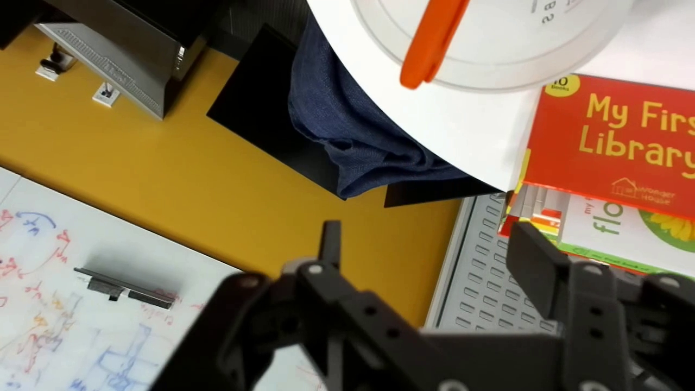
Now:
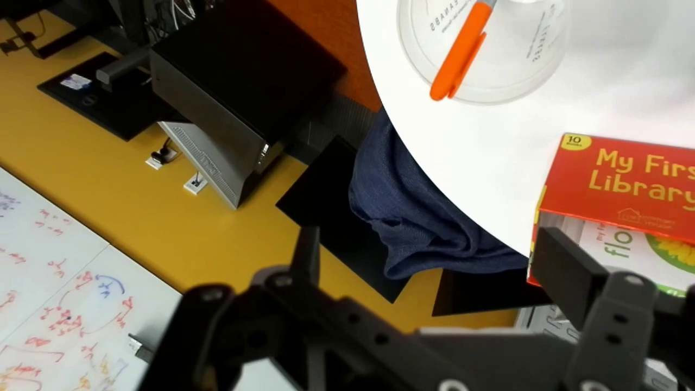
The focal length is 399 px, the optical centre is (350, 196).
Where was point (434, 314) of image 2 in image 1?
[386, 205]
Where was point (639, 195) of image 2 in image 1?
[635, 160]
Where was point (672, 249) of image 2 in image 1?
[664, 222]
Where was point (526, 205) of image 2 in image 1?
[493, 141]
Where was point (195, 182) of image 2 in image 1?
[106, 93]
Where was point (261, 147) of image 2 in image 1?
[176, 50]
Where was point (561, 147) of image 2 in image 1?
[545, 93]
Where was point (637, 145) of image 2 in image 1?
[632, 87]
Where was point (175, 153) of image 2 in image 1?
[71, 59]
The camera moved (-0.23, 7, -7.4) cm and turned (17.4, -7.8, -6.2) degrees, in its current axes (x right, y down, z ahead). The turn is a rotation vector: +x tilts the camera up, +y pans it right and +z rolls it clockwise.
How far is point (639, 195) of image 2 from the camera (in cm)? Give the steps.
Match in image 1: (635, 160)
Lens distortion: small
Without the rotation = (635, 160) rotated by (-17.4, 7.8, 6.2) degrees = (734, 325)
Shift in y = 325 - 195 = 130 px
Pixels from centre = 325 - 196 = 129 px
Depth = (focal length · move down - pixels from centre · move ahead) / shift = (399 · 7 - 129 · (-7.4)) / 130 = (2793 - (-954.6)) / 130 = 3747.6 / 130 = 28.8 cm
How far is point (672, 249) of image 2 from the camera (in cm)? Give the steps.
Match in image 1: (664, 222)
Lens distortion: small
Without the rotation = (664, 222) rotated by (-17.4, 7.8, 6.2) degrees = (786, 410)
Shift in y = 410 - 249 = 161 px
Pixels from centre = 410 - 196 = 214 px
Depth = (focal length · move down - pixels from centre · move ahead) / shift = (399 · 7 - 214 · (-7.4)) / 161 = (2793 - (-1583.6)) / 161 = 4376.6 / 161 = 27.2 cm
